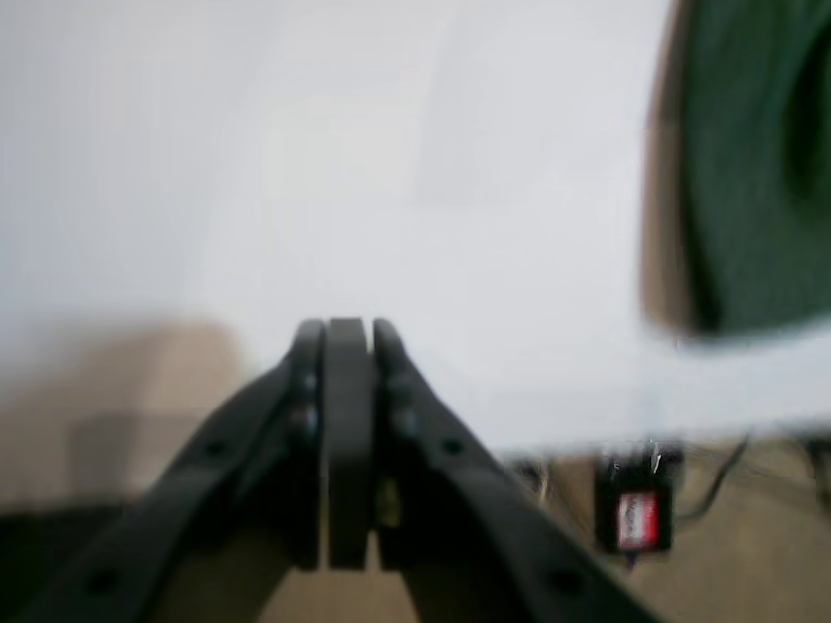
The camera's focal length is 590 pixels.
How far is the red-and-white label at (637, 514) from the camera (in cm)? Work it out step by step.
Physical size ≈ 7.8 cm
Opposite edges: (637, 493), (637, 549)
Size in the image = 549 − 493 = 56 px
Depth = focal length × physical size / size in the image = 590 × 7.8 / 56 = 82.2 cm
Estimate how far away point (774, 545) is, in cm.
86.5
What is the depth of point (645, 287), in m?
0.141
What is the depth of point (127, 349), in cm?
15.5
